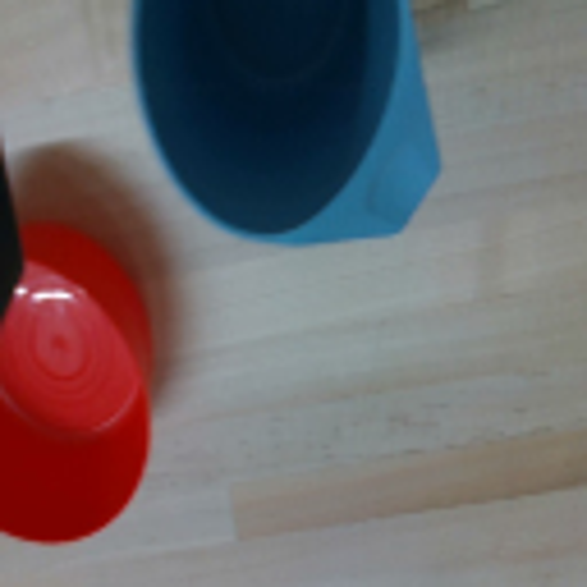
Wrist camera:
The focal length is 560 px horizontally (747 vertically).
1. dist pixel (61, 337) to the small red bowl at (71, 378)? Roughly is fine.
2cm
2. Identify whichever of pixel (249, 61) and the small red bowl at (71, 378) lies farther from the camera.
the small red bowl at (71, 378)
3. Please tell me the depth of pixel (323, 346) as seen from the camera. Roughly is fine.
31cm
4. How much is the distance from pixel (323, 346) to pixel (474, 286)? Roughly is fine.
8cm
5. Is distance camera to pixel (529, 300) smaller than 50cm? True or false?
true
